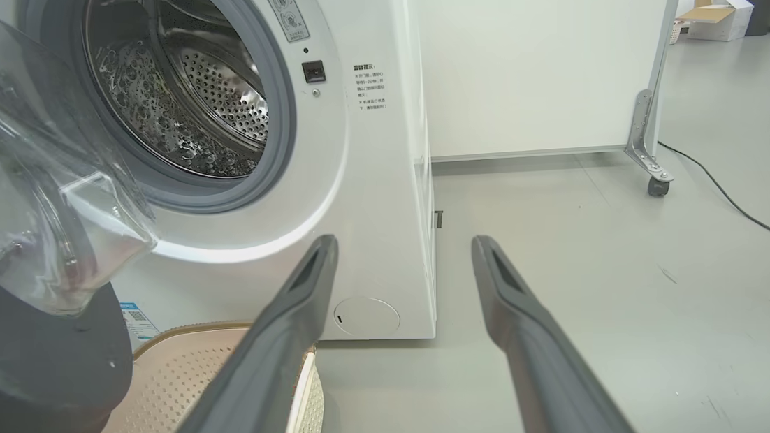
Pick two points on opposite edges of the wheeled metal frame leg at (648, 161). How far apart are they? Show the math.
Real size ≈ 23.2 cm
Endpoints: (635, 106), (656, 195)
Size in pixels = √((656 − 635)² + (195 − 106)²) = 91 px
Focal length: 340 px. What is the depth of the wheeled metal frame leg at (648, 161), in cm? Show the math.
Depth = focal length × real size / size in pixels = 340 × 23.2 / 91 = 86.7 cm
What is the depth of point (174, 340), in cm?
48.4
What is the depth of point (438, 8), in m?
0.773
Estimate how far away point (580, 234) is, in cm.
74.9
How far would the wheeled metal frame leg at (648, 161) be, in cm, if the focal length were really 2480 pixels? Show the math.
Depth = focal length × real size / size in pixels = 2480 × 23.2 / 91 = 632.3 cm
